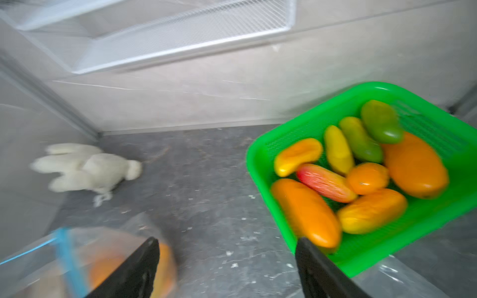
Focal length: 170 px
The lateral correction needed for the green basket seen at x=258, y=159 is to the right.
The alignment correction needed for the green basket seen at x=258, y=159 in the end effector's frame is 6.1 cm right and 9.7 cm down.
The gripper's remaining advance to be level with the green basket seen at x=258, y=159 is 26.1 cm.
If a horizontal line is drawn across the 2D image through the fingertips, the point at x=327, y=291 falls below it.
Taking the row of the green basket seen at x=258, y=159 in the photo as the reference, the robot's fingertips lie below it.
